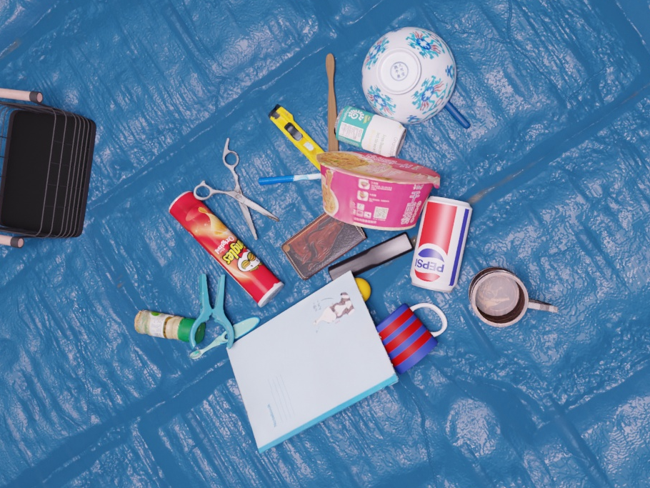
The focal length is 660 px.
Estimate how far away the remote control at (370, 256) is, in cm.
101.2
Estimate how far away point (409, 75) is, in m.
0.922
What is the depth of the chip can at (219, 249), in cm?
104.1
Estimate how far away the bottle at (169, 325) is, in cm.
106.6
